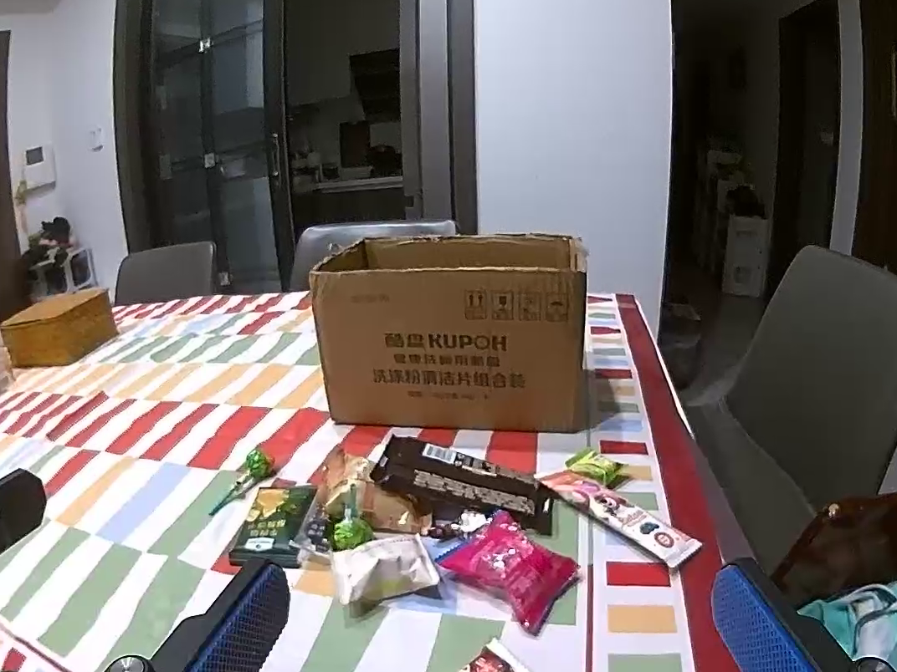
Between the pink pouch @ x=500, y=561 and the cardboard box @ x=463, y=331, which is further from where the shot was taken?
The cardboard box.

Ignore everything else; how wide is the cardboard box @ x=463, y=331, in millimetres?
228 millimetres.

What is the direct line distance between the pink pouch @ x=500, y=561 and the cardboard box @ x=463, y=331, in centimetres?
20.1 centimetres.

